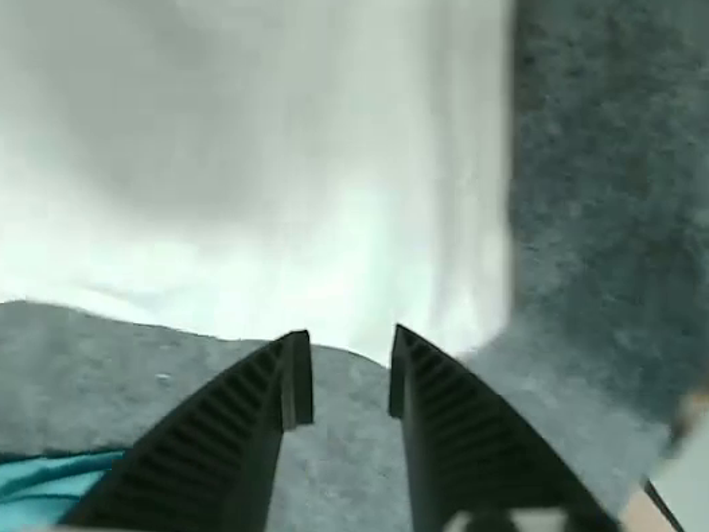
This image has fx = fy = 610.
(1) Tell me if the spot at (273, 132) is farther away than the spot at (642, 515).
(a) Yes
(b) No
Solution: b
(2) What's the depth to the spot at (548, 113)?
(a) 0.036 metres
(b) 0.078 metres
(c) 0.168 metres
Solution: c
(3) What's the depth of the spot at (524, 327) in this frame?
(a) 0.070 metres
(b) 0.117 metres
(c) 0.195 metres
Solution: c
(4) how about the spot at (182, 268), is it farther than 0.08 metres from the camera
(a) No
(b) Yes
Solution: b
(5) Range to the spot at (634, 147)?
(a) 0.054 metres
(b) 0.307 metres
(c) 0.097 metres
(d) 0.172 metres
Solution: d
